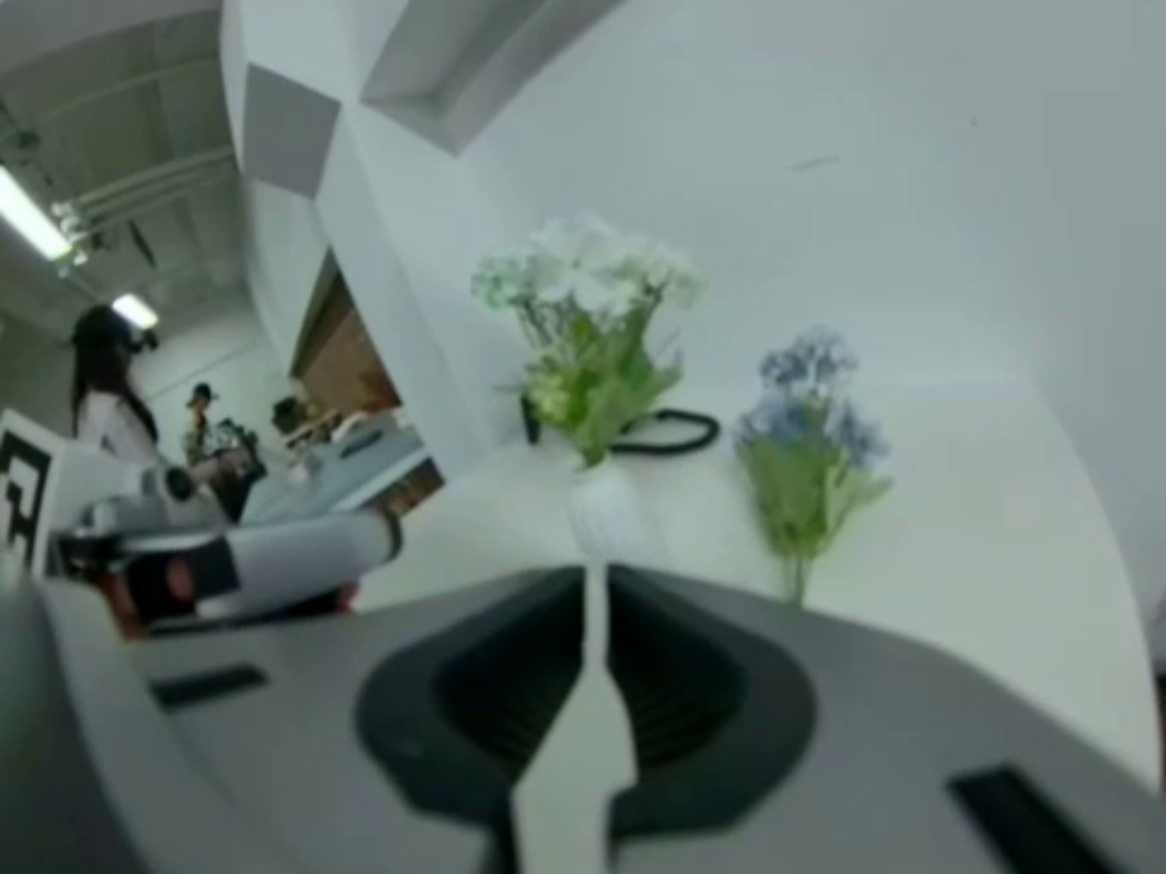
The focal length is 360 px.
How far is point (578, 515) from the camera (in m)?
0.248
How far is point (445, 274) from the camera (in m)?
0.637
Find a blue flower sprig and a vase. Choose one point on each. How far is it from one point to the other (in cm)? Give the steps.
Blue flower sprig: at (807, 450), depth ≈ 22.9 cm
Vase: at (614, 527), depth ≈ 24.2 cm
Gap in the image plane ≈ 14.5 cm
Depth gap = 24.2 − 22.9 = 1.3 cm
Straight-line distance = √(gap in the image plane² + depth gap²) = √(14.5² + 1.3²) = 14.6 cm
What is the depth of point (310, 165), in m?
0.658
